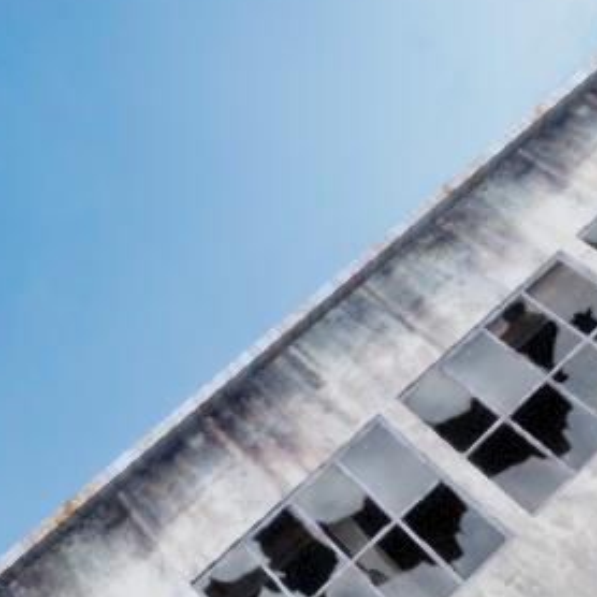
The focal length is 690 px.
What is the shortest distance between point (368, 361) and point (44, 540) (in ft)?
18.3

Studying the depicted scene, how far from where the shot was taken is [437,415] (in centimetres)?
1323

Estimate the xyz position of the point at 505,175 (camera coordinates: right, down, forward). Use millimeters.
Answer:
(3580, -2014, 12575)

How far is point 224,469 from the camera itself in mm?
10101

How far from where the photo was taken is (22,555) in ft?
30.5

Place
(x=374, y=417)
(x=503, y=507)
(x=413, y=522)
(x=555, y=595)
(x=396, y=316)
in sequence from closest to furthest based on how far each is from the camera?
(x=555, y=595), (x=503, y=507), (x=374, y=417), (x=396, y=316), (x=413, y=522)

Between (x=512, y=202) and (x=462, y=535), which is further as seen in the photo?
(x=462, y=535)

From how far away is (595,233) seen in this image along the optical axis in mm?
19735

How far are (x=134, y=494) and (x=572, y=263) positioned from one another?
7899 mm

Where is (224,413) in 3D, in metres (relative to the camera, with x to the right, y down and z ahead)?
(-1.18, 1.86, 10.65)

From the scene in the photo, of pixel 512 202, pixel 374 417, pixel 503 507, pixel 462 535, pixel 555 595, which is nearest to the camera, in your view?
pixel 555 595

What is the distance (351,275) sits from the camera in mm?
11283

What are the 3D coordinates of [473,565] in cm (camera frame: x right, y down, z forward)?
(819, 1260, 3069)

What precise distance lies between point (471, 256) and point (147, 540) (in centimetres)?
689

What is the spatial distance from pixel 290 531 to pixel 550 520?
197 inches

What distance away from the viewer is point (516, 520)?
908 centimetres

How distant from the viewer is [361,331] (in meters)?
11.2

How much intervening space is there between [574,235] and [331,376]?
15.2ft

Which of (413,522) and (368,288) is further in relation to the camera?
(413,522)

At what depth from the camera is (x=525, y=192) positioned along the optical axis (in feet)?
40.4

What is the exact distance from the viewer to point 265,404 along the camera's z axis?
10.6 meters

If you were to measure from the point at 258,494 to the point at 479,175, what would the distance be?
664 centimetres

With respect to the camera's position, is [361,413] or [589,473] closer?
[589,473]
